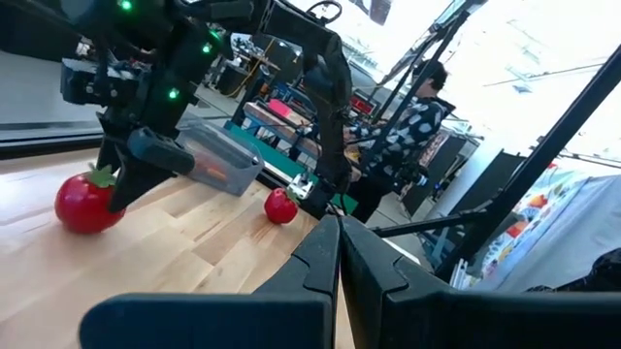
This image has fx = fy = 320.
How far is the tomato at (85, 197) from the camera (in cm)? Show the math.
True span ≈ 6.4 cm
Edges: (76, 176), (100, 231)
Apparent span = √((100 − 76)² + (231 − 176)²) = 60 px
Distance = focal length × true span ÷ apparent span = 320 × 6.4 ÷ 60 = 34.1 cm
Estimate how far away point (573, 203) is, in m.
2.660
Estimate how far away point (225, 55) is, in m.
0.351
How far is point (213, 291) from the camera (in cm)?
37.7
